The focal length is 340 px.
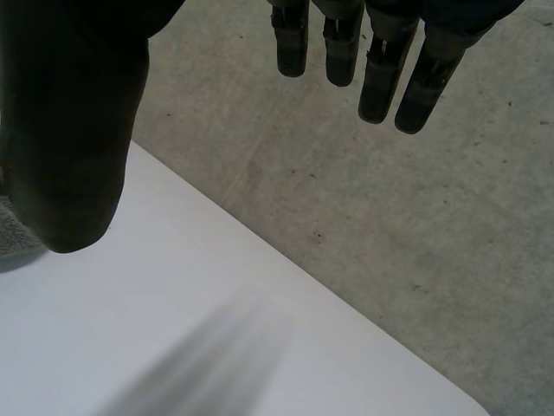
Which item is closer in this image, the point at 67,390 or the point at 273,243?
the point at 67,390

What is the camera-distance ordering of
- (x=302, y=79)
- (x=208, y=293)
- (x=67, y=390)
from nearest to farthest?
(x=67, y=390)
(x=208, y=293)
(x=302, y=79)

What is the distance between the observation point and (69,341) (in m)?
0.310

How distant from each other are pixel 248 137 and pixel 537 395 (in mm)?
697

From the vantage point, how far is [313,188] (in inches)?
26.34

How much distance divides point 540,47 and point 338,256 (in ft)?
1.539

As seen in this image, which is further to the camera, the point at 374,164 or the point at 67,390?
the point at 374,164

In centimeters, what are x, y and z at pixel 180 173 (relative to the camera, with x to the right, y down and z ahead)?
(-20.9, -7.0, 76.4)

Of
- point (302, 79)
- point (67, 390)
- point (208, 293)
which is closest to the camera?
point (67, 390)

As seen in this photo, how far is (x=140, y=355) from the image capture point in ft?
1.104

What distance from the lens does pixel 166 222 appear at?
56.8cm

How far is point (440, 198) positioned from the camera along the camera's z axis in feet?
1.955

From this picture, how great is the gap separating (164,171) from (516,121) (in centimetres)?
65.6

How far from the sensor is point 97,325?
33.7cm

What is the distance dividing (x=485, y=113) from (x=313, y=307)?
1.422 feet

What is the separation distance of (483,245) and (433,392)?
0.262m

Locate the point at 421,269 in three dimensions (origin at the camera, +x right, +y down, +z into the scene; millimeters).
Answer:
(269, 118, 622)

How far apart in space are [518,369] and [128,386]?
63.6cm

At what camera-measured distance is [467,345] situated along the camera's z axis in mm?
611

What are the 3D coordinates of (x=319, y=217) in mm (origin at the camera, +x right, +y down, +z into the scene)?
(90, 23, 672)

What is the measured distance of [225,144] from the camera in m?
0.719

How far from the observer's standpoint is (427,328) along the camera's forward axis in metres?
0.631

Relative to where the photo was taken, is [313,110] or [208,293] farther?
[313,110]
